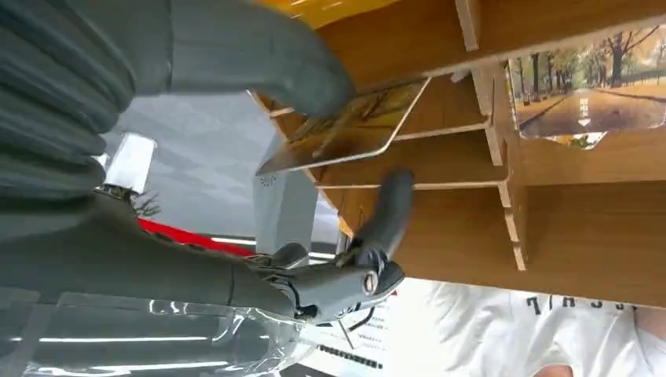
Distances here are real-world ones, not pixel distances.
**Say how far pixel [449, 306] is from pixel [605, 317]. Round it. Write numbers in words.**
thirteen inches

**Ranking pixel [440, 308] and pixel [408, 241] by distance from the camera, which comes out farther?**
pixel [440, 308]

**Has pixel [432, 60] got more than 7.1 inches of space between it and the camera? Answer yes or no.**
no

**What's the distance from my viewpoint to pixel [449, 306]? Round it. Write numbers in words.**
twenty-seven inches

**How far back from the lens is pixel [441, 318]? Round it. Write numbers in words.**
twenty-seven inches

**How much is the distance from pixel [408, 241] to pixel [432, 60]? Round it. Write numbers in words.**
six inches

